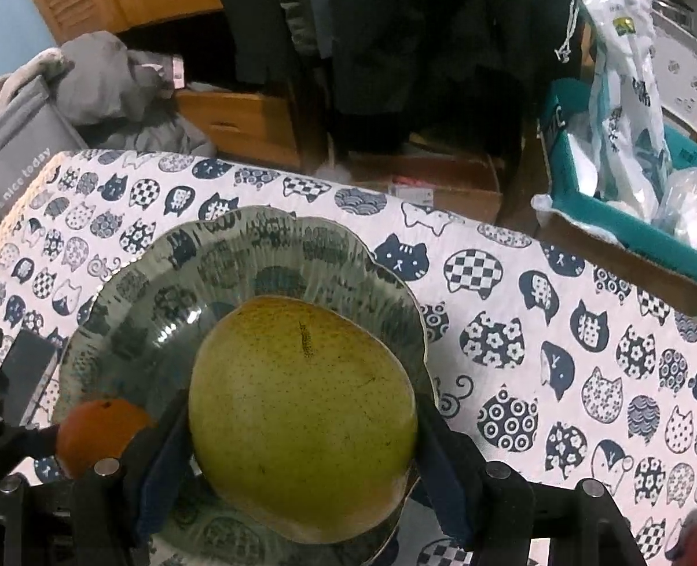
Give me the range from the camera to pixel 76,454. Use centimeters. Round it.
~13 cm

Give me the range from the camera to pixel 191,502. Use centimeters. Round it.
~18 cm

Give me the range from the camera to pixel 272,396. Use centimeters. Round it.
~8 cm

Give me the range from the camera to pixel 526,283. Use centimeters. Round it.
~22 cm

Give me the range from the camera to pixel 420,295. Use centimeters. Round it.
~23 cm

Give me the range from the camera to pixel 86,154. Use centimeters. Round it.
~35 cm

